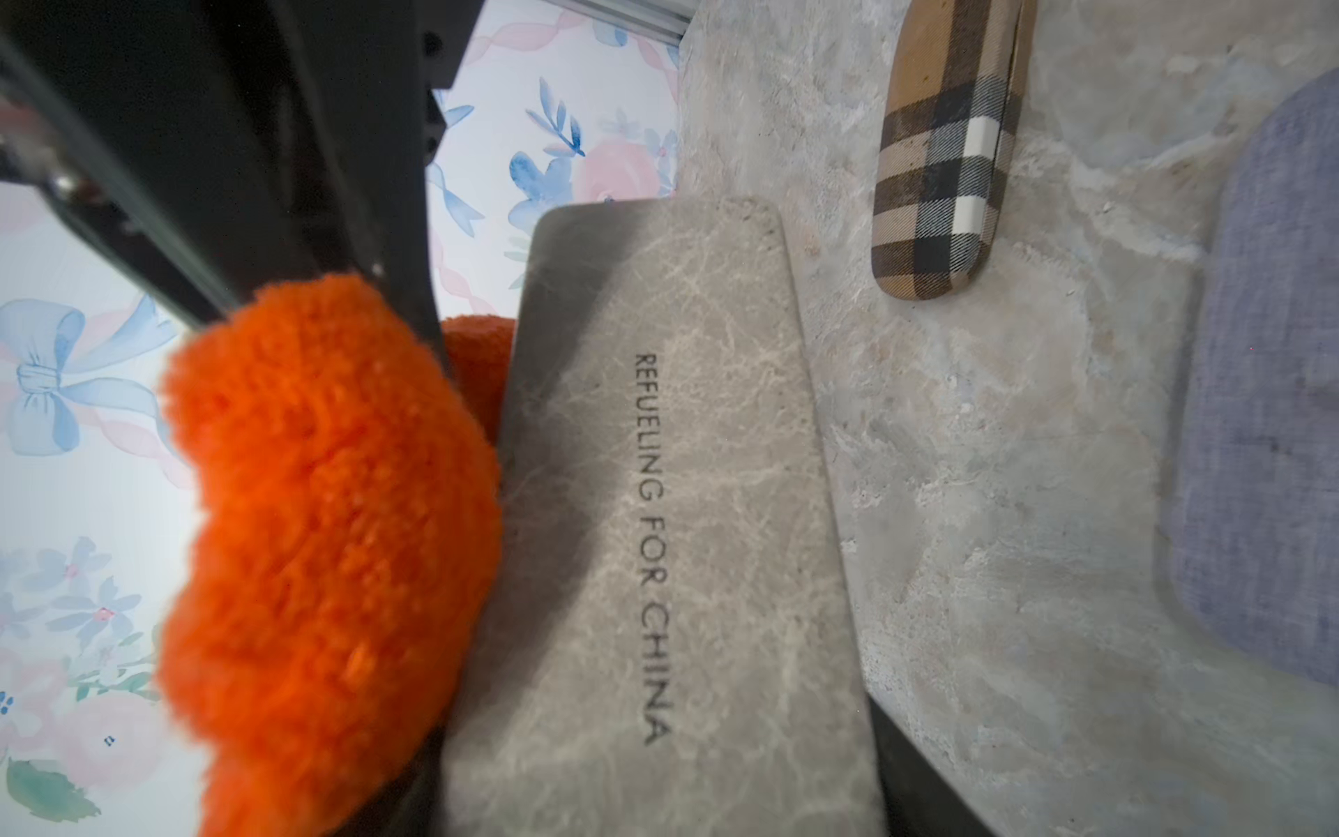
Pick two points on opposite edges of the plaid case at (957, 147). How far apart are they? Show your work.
Physical span ≈ 6.4 cm
Opposite edges: (882, 135), (1009, 156)
Apparent span = √((1009 − 882)² + (156 − 135)²) = 129 px
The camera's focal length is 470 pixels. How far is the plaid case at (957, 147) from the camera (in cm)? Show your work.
Distance from the camera = focal length × physical span / apparent span = 470 × 6.4 / 129 = 23.3 cm
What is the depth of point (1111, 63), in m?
0.20
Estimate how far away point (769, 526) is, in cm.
8.5
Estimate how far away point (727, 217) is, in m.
0.12
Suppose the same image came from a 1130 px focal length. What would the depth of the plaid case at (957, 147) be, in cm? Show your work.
Distance from the camera = focal length × physical span / apparent span = 1130 × 6.4 / 129 = 56.1 cm
